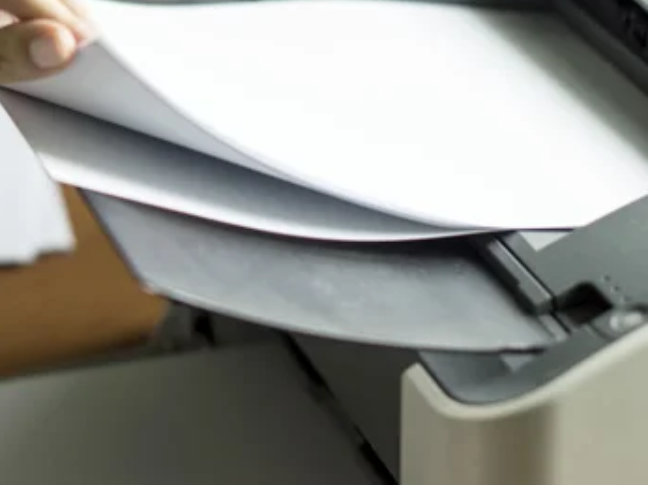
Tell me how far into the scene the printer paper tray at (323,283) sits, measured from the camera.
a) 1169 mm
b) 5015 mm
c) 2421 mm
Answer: a
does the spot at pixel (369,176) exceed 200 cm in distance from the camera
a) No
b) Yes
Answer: a
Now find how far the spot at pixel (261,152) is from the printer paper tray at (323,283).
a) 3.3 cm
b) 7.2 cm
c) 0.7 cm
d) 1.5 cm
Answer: b
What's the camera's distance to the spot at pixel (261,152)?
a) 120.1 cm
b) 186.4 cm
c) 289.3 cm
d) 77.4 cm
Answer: a
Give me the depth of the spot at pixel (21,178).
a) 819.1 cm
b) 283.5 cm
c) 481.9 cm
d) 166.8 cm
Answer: d
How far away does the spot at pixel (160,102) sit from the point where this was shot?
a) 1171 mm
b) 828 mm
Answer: a
